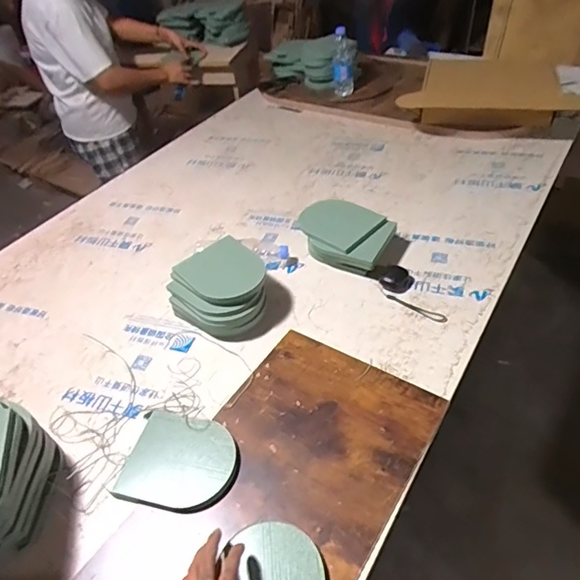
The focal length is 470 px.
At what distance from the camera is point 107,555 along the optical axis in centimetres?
66.3

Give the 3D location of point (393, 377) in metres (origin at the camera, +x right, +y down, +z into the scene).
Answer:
(0.182, 0.154, 0.827)

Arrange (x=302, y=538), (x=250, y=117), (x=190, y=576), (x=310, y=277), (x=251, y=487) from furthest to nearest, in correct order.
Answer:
(x=250, y=117) > (x=310, y=277) > (x=251, y=487) > (x=302, y=538) > (x=190, y=576)

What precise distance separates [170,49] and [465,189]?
1.250 m

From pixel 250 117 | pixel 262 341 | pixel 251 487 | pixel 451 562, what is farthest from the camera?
pixel 250 117

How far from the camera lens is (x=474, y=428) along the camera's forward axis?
1.546 meters

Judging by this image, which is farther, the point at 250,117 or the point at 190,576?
the point at 250,117

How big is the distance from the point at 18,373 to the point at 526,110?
142.8 cm

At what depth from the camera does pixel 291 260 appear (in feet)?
3.521

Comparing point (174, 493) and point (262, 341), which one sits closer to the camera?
point (174, 493)

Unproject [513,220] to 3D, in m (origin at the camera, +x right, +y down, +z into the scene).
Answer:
(0.524, -0.162, 1.101)

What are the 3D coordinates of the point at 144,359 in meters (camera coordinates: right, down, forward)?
(-0.283, 0.134, 0.913)

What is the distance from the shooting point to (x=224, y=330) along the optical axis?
2.934 ft

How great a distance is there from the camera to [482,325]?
2.912ft

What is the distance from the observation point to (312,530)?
657mm

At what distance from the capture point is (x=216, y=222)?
47.31 inches

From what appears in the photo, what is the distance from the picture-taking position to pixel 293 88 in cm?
167.9

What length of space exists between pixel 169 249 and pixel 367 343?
21.37 inches

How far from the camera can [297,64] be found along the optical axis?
68.15 inches

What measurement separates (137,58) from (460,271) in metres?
1.404

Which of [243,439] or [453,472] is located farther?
[453,472]

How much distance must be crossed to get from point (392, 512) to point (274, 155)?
3.494ft

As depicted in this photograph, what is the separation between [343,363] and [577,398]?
3.821ft
